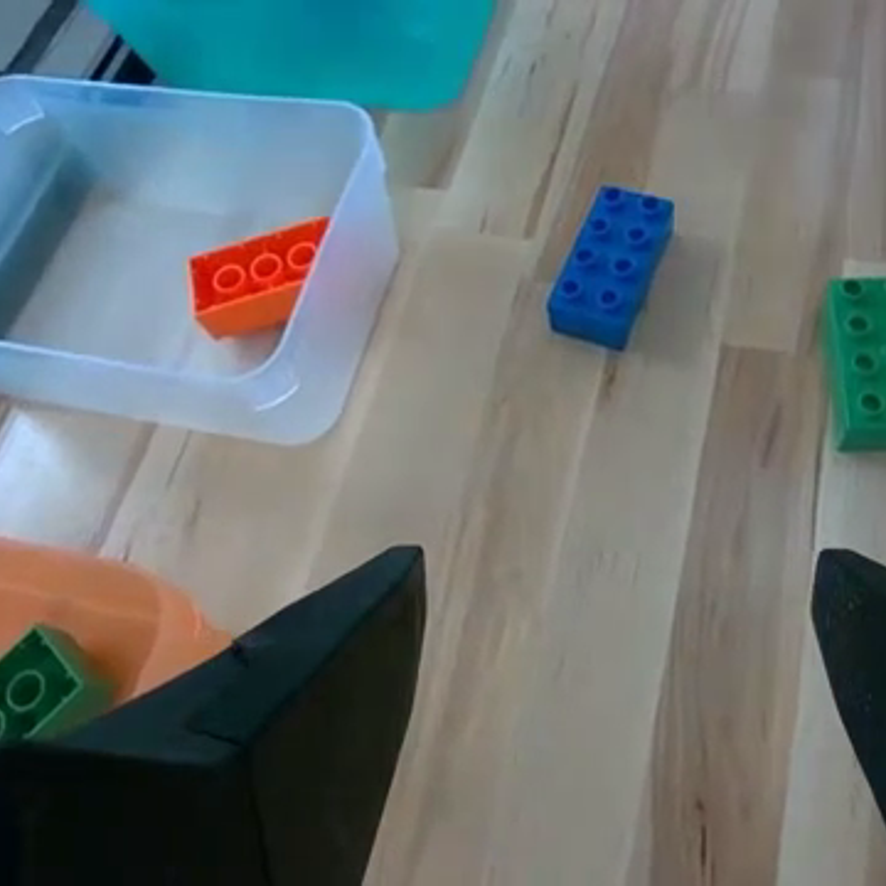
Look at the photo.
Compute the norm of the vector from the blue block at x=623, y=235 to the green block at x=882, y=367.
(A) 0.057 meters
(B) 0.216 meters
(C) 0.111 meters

C

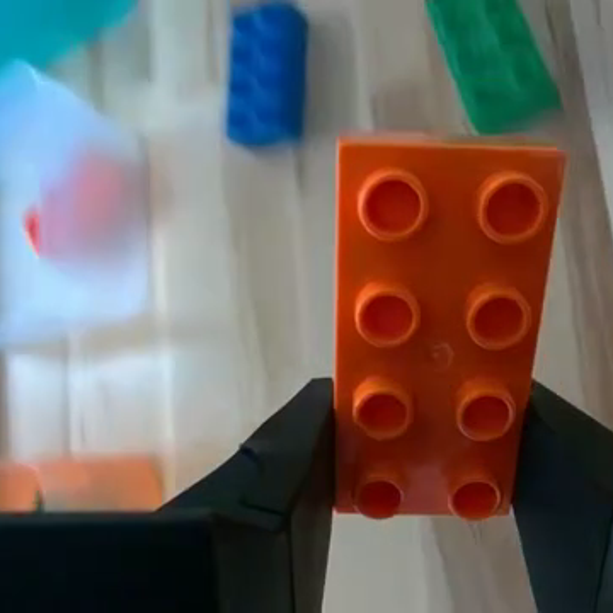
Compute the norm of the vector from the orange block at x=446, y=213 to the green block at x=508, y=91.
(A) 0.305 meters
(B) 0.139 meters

B

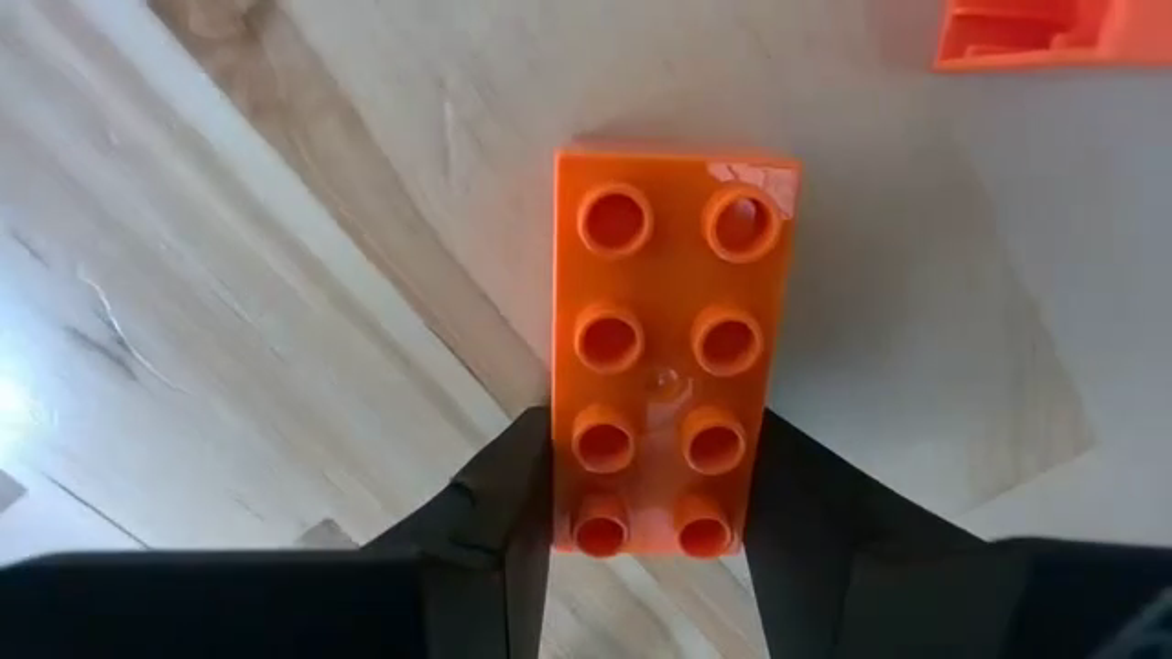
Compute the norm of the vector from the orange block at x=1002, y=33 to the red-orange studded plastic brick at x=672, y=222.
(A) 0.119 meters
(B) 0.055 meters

B

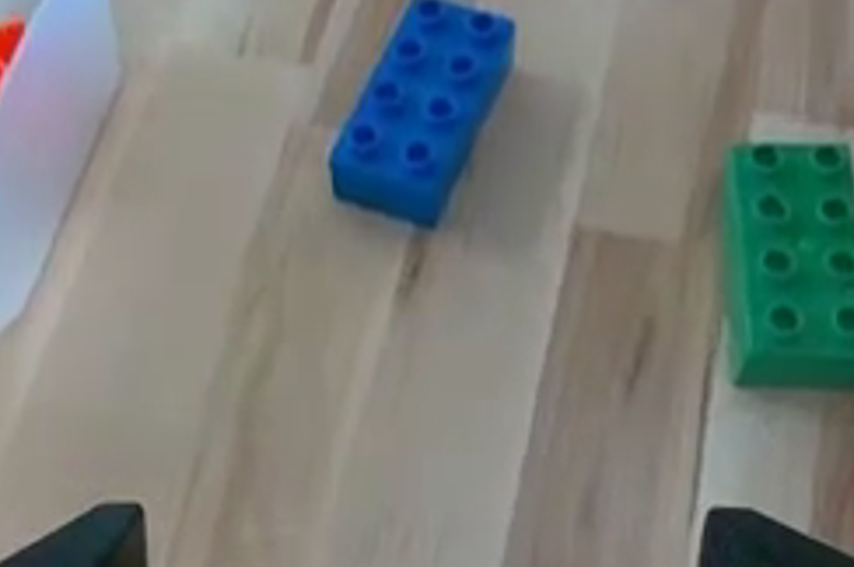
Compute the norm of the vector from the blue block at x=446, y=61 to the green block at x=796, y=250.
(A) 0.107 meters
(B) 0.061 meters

A

